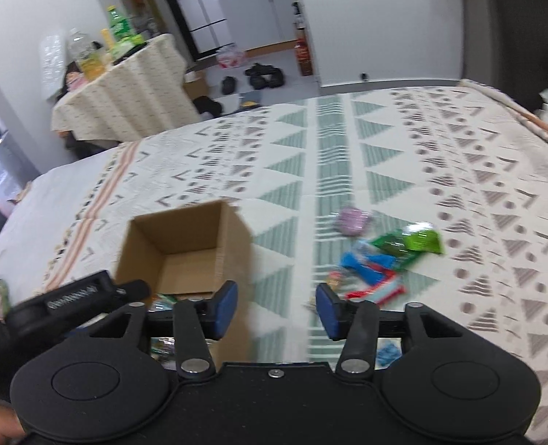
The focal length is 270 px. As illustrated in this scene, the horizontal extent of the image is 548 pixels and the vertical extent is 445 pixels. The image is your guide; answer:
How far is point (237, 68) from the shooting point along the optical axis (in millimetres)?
2140

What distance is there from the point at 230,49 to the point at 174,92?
68.84 inches

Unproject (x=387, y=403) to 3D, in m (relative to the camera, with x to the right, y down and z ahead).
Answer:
(0.023, 0.037, 0.042)

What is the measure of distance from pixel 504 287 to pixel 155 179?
66.6cm

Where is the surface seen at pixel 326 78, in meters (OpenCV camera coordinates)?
(0.301, -0.836, 1.398)

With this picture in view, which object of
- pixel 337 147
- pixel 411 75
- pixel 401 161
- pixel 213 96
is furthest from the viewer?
pixel 213 96

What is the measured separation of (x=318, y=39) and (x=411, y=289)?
1.413 meters

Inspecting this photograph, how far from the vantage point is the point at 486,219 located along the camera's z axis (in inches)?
11.43

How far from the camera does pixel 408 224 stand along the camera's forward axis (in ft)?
1.076

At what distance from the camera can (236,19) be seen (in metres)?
2.005

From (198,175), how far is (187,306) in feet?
1.583

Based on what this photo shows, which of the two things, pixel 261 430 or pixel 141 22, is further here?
pixel 141 22

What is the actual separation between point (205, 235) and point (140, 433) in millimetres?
322

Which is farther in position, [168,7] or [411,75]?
[168,7]

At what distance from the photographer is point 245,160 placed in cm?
51.6

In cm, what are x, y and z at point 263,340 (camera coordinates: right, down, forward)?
(-1.2, 13.3, 28.5)

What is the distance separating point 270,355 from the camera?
272 mm

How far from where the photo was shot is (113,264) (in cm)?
43.1

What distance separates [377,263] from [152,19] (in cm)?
331.3

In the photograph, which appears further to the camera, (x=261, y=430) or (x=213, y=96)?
(x=213, y=96)

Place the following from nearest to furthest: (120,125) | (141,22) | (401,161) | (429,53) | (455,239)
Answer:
(455,239), (401,161), (120,125), (429,53), (141,22)

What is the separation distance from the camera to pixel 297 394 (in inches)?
1.89

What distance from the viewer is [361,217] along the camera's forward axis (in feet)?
1.090
